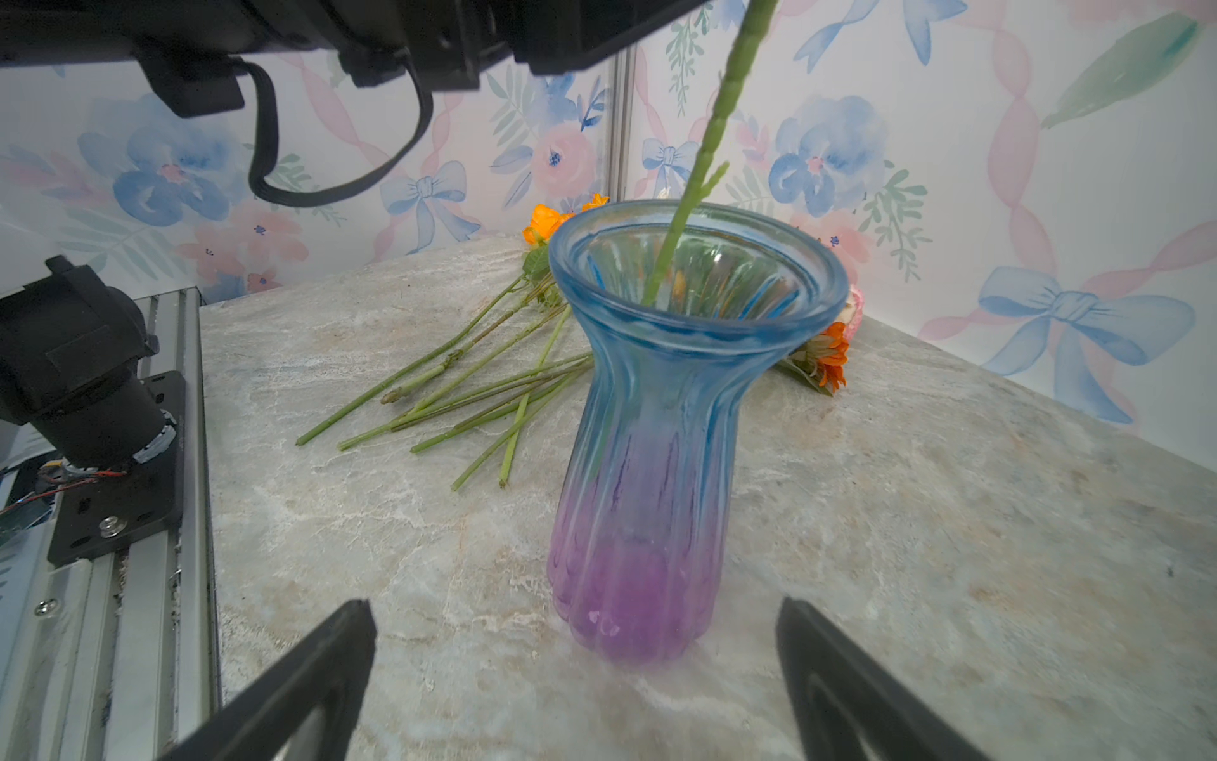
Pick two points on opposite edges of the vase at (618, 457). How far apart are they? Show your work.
Physical size ≈ 22.0 cm
Endpoints: (556, 608), (724, 206)
Size in the image = √((724 − 556)² + (608 − 206)²) = 436 px
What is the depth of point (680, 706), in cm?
23.8
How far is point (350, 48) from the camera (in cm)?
11.8
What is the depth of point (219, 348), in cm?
48.6
